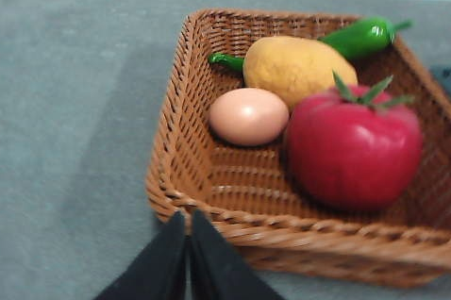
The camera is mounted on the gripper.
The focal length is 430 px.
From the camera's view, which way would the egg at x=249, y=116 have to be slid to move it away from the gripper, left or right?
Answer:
right
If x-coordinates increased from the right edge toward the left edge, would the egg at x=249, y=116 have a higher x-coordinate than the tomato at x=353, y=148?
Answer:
yes
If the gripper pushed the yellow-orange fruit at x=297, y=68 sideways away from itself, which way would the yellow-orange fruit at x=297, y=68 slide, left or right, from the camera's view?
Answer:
right
